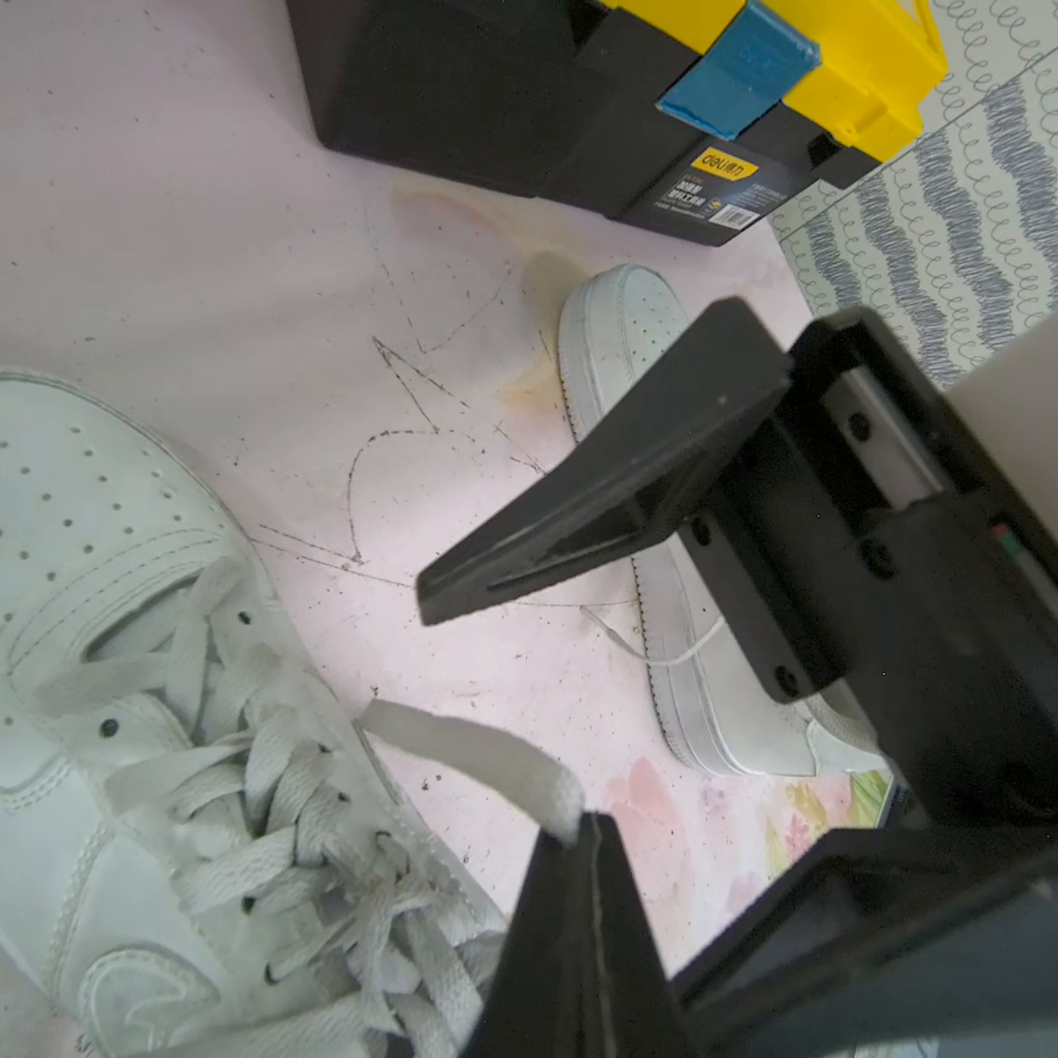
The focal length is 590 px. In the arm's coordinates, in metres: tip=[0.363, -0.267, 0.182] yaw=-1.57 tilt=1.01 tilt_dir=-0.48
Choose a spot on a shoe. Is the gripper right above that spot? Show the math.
Shoe: pixel (730, 733)
Where the gripper would land: (407, 822)
Offset right in the image ≈ 0.188 m
Offset up in the image ≈ 0.027 m
Image right, in the arm's axes = (cos(yaw), sin(yaw)) = (cos(-1.57), sin(-1.57)) = (0.001, -1.000)
Image up, in the arm's axes = (-sin(yaw), cos(yaw)) = (1.000, 0.001)
Move = offset right · image right + offset up · image up = 0.188 · (0.001, -1.000) + 0.027 · (1.000, 0.001) = (0.027, -0.188) m
Target = tip + move = (0.363, -0.267) + (0.027, -0.188) = (0.390, -0.455) m
Length of the move = √(0.027² + (-0.188)²) = 0.190 m
Lined up (within 0.02 m)? 0.190 ≥ 0.02, so no
